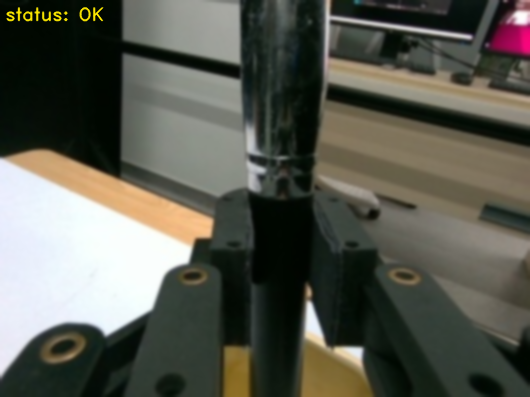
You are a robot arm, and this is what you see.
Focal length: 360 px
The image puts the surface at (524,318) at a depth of 4.4 ft.
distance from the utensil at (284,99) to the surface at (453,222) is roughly 7.0 ft
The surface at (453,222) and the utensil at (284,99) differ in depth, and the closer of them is the utensil at (284,99).
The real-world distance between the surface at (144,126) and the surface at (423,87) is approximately 4.1 ft.
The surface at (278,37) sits 0.2 ft from the camera.
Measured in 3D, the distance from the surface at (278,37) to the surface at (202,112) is 5.1 ft.
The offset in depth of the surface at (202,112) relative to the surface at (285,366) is 4.8 ft.
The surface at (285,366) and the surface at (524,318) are 5.2 ft apart.
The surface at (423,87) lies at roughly 3.7 ft from the camera.
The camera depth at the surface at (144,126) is 5.7 ft.
